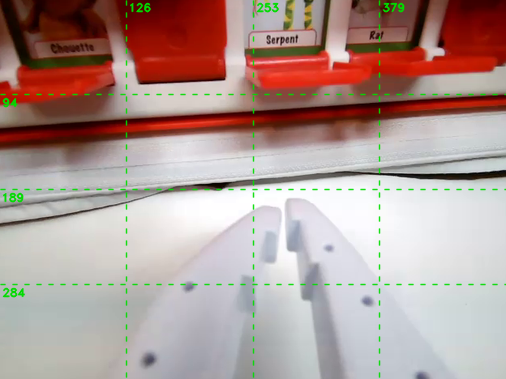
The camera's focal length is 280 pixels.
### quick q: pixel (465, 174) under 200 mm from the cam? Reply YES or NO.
YES

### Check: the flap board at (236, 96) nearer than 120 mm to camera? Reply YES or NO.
YES

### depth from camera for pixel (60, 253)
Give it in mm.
It's roughly 98 mm from the lens.

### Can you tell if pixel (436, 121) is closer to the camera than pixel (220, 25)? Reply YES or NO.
NO

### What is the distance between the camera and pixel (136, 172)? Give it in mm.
It's 98 mm away.

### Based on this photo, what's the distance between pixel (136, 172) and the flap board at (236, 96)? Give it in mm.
They're about 44 mm apart.

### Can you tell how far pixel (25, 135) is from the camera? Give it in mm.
The depth is 86 mm.

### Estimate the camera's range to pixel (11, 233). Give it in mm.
Approximately 100 mm.

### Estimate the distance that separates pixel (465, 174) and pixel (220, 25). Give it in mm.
Around 118 mm, point to point.

